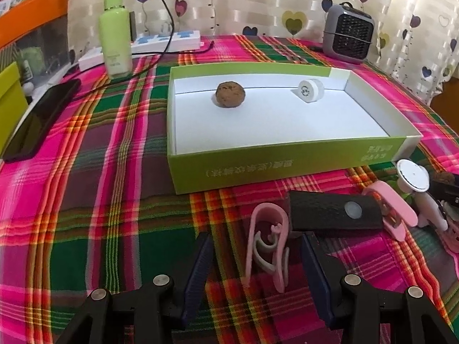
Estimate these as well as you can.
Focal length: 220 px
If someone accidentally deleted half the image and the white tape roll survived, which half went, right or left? Left
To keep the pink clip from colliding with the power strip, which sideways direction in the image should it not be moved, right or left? Left
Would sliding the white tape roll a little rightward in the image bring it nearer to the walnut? No
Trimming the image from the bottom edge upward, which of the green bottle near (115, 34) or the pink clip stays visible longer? The green bottle
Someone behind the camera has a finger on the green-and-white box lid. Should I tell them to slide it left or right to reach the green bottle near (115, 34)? Left
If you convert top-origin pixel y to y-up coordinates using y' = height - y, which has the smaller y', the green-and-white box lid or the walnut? The green-and-white box lid
